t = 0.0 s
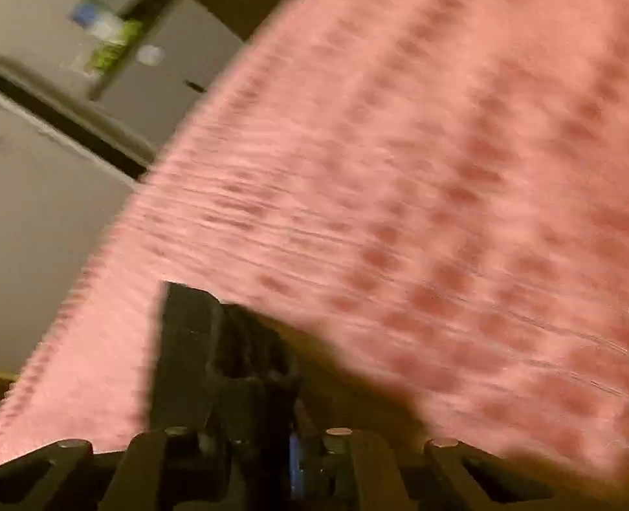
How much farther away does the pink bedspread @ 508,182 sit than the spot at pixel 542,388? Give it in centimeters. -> About 4.3 cm
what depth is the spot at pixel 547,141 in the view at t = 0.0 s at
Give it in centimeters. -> About 15.9 cm
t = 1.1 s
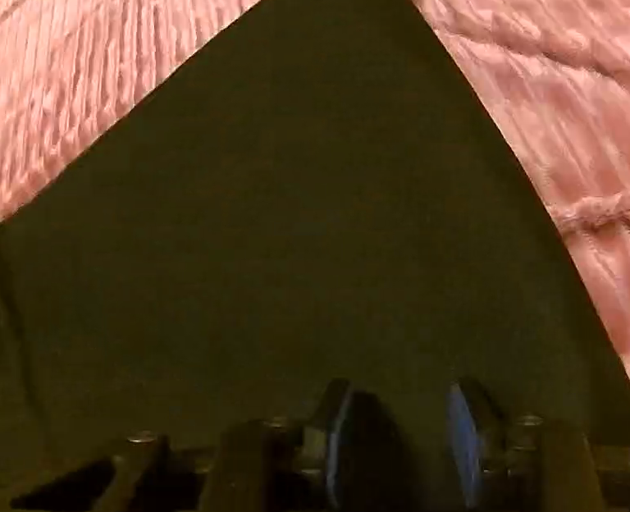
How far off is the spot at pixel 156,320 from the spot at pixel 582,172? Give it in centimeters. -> About 14.5 cm
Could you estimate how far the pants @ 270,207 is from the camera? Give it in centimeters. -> About 19.3 cm
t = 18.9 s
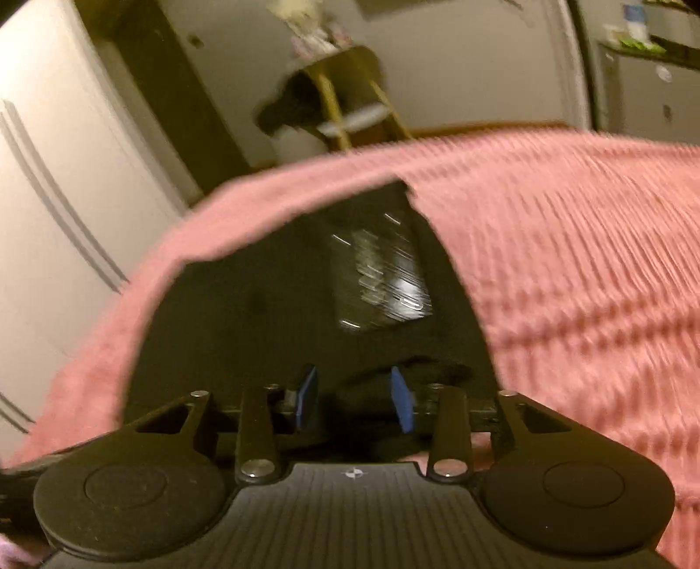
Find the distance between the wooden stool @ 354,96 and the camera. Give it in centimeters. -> About 162.9 cm
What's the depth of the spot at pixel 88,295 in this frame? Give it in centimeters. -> About 105.1 cm
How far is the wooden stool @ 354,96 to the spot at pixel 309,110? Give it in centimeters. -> About 28.2 cm
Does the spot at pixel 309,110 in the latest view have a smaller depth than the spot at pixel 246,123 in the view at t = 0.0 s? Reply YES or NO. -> NO
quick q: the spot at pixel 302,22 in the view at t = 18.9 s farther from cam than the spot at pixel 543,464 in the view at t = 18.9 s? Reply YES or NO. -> YES
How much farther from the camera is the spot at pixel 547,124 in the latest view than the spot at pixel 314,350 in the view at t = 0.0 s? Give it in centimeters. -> 110.3 cm
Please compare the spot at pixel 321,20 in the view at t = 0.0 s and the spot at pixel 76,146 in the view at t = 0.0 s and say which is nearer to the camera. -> The spot at pixel 321,20 in the view at t = 0.0 s
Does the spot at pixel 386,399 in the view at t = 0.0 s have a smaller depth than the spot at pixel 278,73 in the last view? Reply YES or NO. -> YES
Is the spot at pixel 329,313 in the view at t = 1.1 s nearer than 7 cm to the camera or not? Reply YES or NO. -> NO
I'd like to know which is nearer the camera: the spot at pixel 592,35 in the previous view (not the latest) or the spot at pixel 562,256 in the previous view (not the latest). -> The spot at pixel 562,256 in the previous view (not the latest)
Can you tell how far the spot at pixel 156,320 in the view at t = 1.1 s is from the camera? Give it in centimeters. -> About 19.8 cm
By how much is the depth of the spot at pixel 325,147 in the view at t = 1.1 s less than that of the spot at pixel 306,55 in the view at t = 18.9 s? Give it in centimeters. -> 102.4 cm
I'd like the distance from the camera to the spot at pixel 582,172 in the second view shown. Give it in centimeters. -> About 17.8 cm
